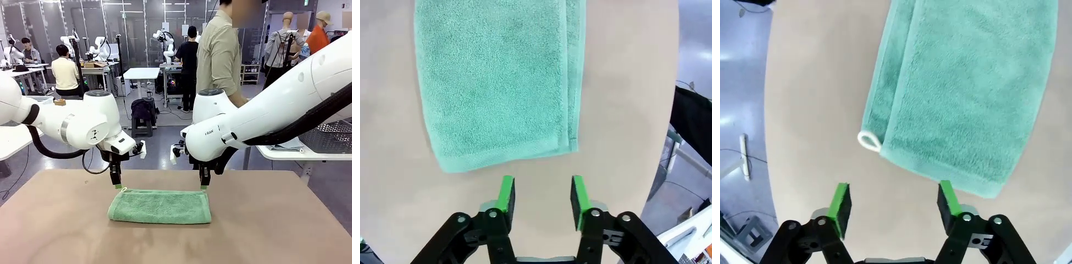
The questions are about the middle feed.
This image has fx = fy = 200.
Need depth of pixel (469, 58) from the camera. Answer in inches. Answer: About 7.3 in
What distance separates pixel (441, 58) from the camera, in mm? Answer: About 178 mm
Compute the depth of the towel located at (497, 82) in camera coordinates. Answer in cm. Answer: About 20.0 cm
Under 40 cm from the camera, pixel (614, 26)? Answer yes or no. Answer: Yes
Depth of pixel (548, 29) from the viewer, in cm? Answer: About 18.7 cm
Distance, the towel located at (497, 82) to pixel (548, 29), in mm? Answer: About 77 mm
